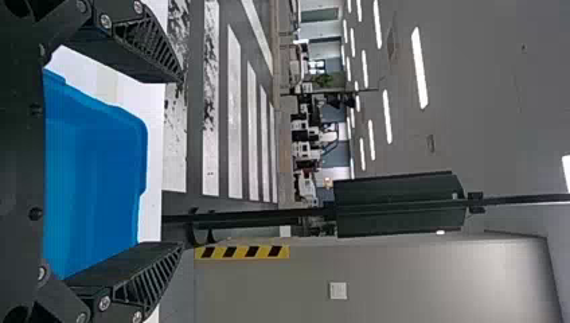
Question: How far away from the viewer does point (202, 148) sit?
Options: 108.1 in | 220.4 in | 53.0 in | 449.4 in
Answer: 108.1 in

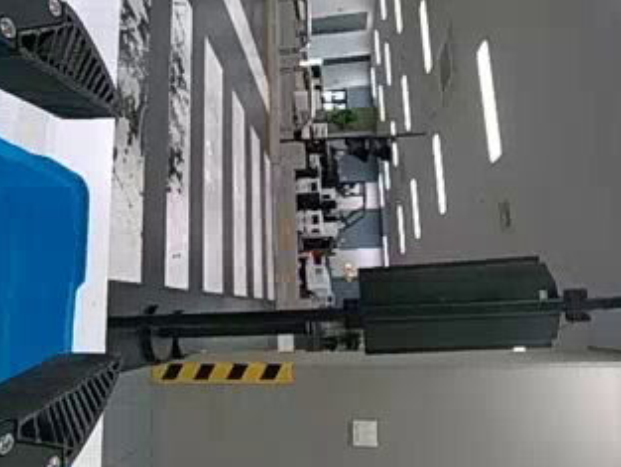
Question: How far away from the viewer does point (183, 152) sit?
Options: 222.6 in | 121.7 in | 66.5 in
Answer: 121.7 in

